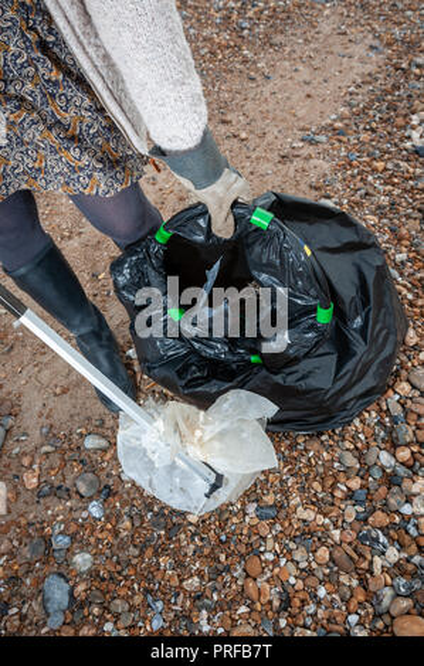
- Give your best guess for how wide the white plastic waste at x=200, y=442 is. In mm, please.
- About 321 millimeters
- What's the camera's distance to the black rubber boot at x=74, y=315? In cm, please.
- About 125.7 centimeters
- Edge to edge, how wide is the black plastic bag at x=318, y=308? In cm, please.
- About 61.6 centimeters
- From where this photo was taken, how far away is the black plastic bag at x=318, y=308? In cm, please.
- About 105.7 centimeters
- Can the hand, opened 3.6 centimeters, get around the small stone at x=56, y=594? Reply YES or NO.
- NO
